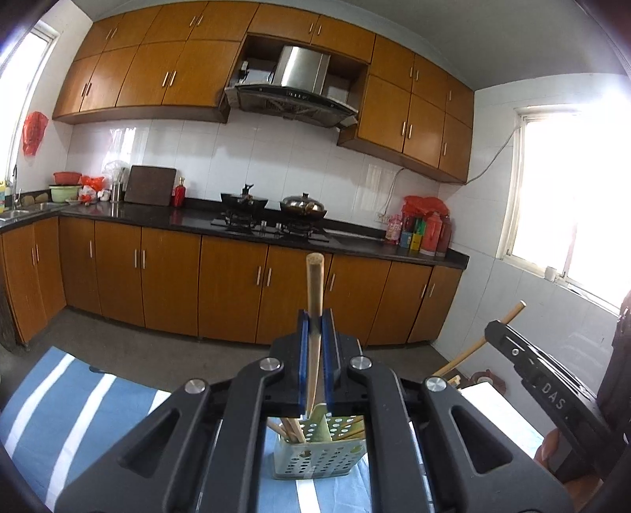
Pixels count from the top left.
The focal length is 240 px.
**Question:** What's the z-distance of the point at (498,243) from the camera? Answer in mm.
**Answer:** about 1429 millimetres

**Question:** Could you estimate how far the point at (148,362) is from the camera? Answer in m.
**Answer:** about 1.07 metres

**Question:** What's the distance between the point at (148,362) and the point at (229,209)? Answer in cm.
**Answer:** about 108 centimetres

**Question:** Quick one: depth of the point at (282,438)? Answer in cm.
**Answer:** about 22 centimetres

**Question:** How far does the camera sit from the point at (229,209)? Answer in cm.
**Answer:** about 146 centimetres

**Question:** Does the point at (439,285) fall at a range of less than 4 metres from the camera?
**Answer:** yes

